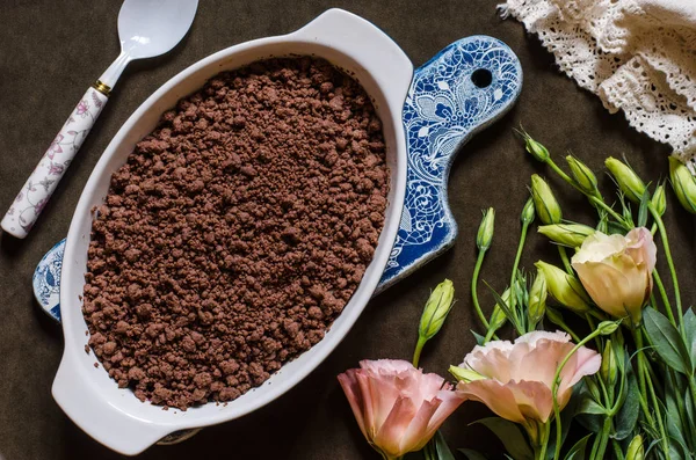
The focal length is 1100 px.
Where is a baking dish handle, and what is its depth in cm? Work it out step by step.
Location: (363, 50)
Edge pixels: (317, 17), (410, 84)
Apparent size = sqrt((410 - 317)^2 + (84 - 17)^2) = 115 px
Physical size ≈ 6.2 cm
Distance from the camera = focal length * physical size / apparent size = 1100 * 6.2 / 115 = 59.3 cm
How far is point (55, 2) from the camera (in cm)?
67.6
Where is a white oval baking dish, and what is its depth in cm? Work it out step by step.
Location: (80, 367)
Edge pixels: (84, 430), (369, 23)
Apparent size = sqrt((369 - 84)^2 + (430 - 23)^2) = 497 px
Physical size ≈ 26.8 cm
Distance from the camera = focal length * physical size / apparent size = 1100 * 26.8 / 497 = 59.3 cm
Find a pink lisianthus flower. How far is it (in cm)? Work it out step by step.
Location: (524, 375)
Edge pixels: (457, 387), (601, 362)
Apparent size = sqrt((601 - 457)^2 + (387 - 362)^2) = 146 px
Physical size ≈ 7.6 cm
Distance from the camera = focal length * physical size / apparent size = 1100 * 7.6 / 146 = 57.3 cm
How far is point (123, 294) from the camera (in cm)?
59.6
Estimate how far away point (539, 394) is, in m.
0.560
